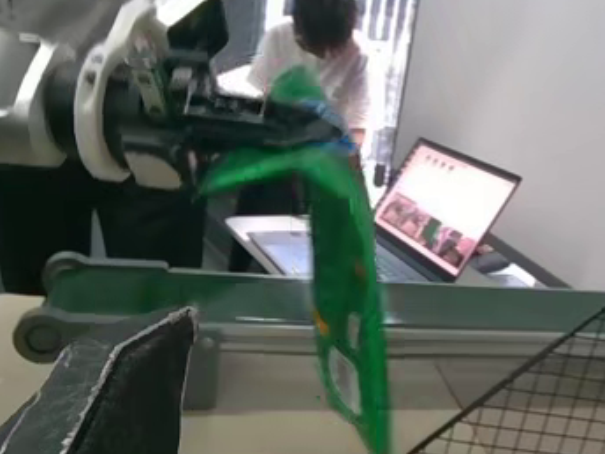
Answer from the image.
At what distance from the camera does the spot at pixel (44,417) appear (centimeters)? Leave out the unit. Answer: 6.9
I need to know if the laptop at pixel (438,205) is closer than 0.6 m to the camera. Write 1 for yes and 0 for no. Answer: 0
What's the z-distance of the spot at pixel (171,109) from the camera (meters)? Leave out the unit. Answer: 0.325
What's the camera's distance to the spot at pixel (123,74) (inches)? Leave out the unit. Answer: 13.1
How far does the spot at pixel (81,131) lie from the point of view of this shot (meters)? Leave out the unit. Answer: 0.335
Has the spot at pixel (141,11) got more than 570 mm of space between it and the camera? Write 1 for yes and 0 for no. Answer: 0
